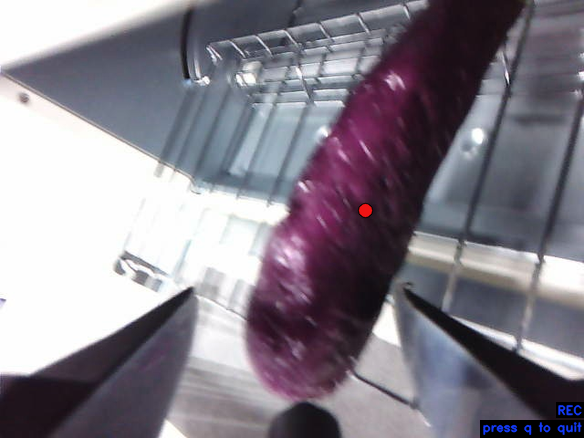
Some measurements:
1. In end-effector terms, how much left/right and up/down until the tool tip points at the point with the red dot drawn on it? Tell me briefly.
0.018 m to the right and 0.034 m up, roughly.
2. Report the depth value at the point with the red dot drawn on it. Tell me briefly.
Depth: 0.112 m.
